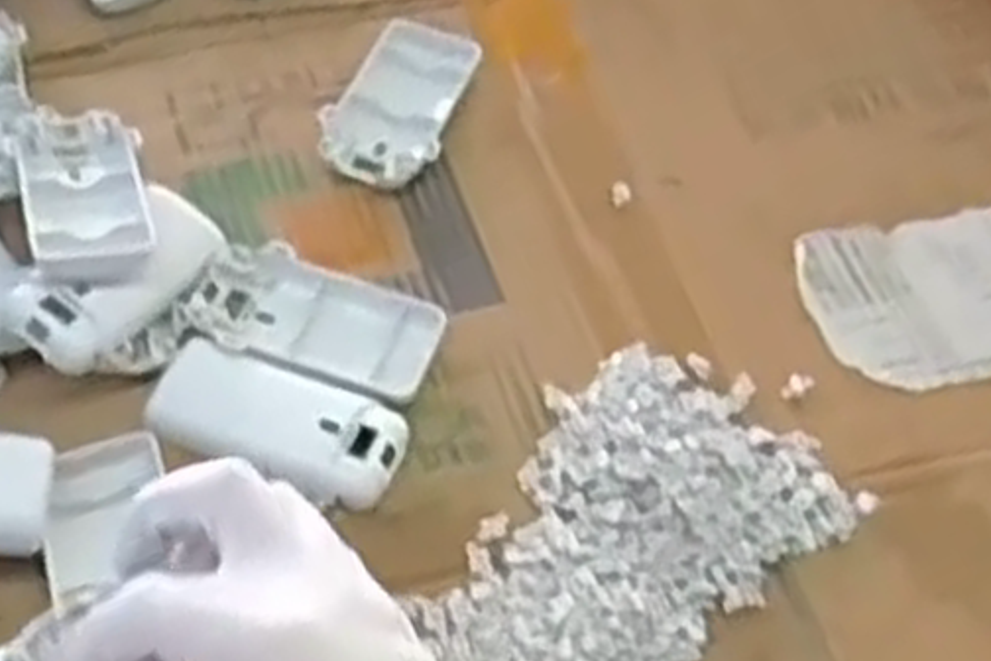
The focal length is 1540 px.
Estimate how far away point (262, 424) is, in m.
0.57
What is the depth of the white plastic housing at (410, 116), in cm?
69.2
